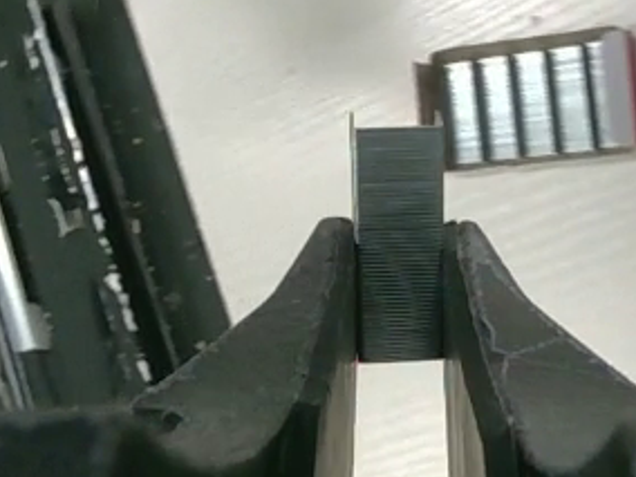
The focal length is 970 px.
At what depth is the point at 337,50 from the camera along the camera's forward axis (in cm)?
35.6

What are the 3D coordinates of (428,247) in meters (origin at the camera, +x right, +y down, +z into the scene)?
(0.016, 0.001, 0.137)

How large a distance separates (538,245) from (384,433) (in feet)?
0.292

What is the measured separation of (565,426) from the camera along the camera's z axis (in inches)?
2.87

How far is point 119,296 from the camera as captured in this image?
0.401 m

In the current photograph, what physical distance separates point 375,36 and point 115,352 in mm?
164

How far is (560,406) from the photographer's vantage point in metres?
0.077

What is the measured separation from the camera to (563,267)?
1.063 feet

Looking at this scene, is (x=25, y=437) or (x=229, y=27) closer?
(x=25, y=437)

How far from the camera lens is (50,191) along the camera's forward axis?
0.414m

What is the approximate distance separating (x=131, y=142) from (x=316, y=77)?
8.7cm

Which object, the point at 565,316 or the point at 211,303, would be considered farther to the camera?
the point at 211,303

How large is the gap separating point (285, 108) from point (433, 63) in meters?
0.061

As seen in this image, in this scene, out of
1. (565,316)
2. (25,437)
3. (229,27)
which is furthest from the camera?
(229,27)

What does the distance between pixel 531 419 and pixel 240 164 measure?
308 millimetres

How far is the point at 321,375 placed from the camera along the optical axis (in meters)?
0.089

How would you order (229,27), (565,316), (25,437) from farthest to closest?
1. (229,27)
2. (565,316)
3. (25,437)

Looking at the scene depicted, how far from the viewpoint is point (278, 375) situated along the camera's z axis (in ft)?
0.290

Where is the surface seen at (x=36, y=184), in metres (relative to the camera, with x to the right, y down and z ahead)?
(-0.116, -0.024, 0.417)

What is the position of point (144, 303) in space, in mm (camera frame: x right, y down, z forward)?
(-68, 25, 400)

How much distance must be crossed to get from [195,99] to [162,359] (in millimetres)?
104

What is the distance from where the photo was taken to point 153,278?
1.311ft
